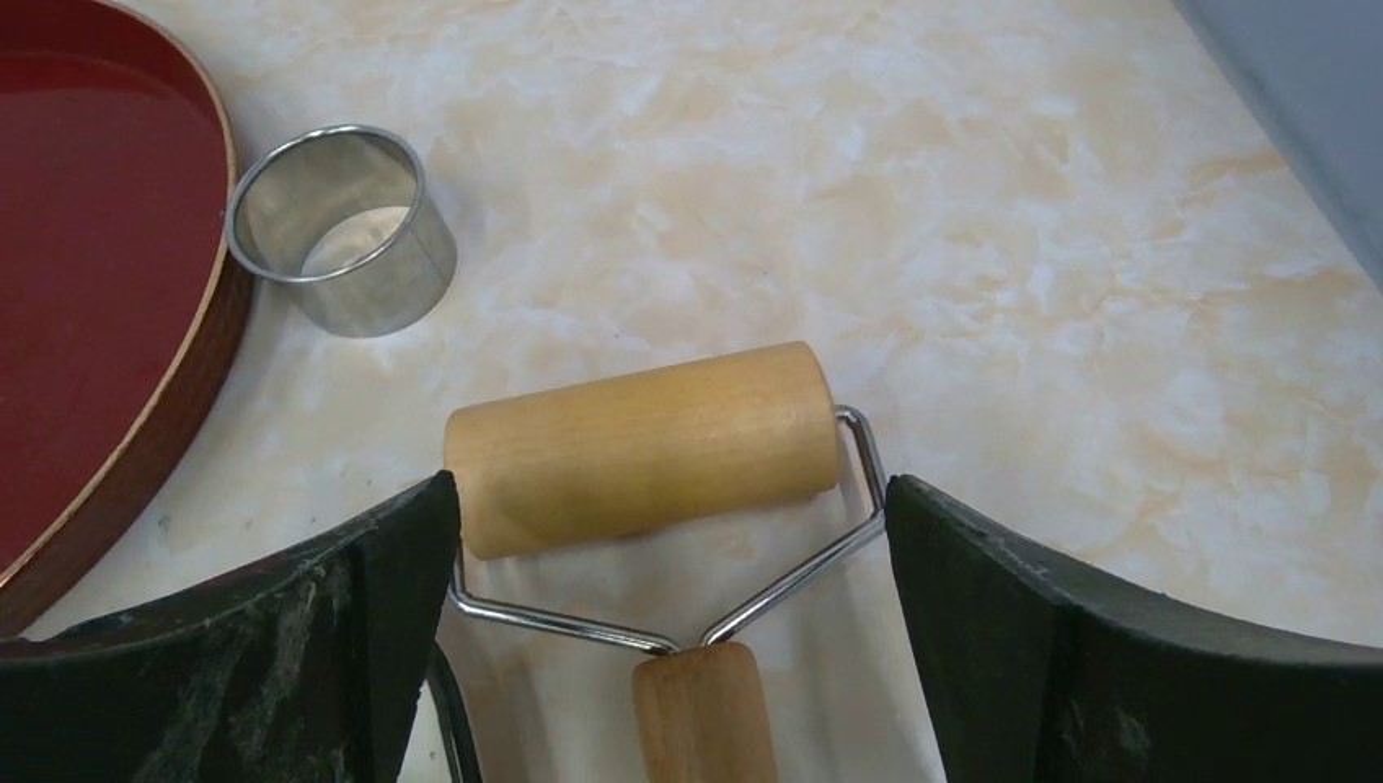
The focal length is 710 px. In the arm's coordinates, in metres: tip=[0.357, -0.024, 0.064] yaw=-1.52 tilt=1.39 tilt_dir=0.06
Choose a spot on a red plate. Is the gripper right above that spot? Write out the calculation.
Red plate: at (123, 289)
Where the gripper would land: (688, 563)
Gap right in the image ≈ -0.196 m
Gap up in the image ≈ 0.096 m
Image right, in the arm's axes = (cos(yaw), sin(yaw)) = (cos(-1.52), sin(-1.52)) = (0.051, -0.999)
Image up, in the arm's axes = (-sin(yaw), cos(yaw)) = (0.999, 0.051)
Move = gap right * image right + gap up * image up = -0.196 * (0.051, -0.999) + 0.096 * (0.999, 0.051) = (0.086, 0.201) m
New position = tip + move = (0.357, -0.024) + (0.086, 0.201) = (0.443, 0.177) m
Length of the move = sqrt(0.086^2 + 0.201^2) = 0.219 m
Lined up (within 0.02 m)? 0.219 >= 0.02, so no
